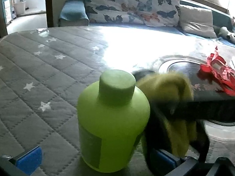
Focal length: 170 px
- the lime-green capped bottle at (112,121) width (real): 62 mm.
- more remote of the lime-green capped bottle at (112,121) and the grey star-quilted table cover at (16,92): The grey star-quilted table cover.
